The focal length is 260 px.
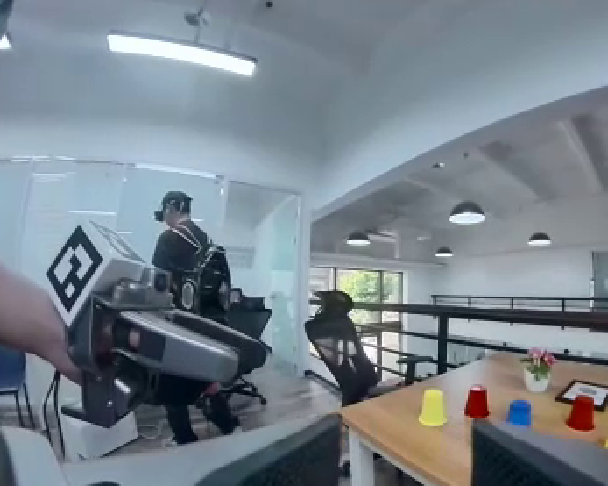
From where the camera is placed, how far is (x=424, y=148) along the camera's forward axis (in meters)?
1.85

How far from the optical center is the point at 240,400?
258.9cm

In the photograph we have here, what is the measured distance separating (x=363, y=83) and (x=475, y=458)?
11.368 feet

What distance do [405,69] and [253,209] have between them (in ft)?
8.47

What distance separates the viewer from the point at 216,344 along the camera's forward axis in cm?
19.6

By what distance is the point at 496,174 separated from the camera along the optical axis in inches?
158.07

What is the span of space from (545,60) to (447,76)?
0.80 meters

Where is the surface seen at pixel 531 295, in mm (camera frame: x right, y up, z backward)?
(5141, -1071, -4479)

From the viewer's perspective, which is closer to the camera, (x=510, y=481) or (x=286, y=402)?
(x=510, y=481)

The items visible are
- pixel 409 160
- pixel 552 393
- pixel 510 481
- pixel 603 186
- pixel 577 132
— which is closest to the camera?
pixel 510 481

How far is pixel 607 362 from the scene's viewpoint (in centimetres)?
57.0

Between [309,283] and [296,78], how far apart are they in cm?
251.7

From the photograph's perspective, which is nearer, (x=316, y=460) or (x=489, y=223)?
(x=316, y=460)

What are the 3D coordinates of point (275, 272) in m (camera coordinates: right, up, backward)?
(-0.410, -0.418, -3.961)

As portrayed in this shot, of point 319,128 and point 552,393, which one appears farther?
point 319,128

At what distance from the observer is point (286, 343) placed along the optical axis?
3567mm

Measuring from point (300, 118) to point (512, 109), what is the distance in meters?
2.81

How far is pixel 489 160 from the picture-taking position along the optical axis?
12.158ft

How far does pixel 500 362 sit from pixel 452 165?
4233 millimetres

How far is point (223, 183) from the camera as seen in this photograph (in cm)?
327.2

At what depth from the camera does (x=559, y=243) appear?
3.97m

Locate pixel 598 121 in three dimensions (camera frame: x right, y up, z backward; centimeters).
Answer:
(378.7, 202.1, -212.0)

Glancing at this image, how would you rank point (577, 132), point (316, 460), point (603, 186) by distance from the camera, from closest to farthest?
point (316, 460) → point (577, 132) → point (603, 186)
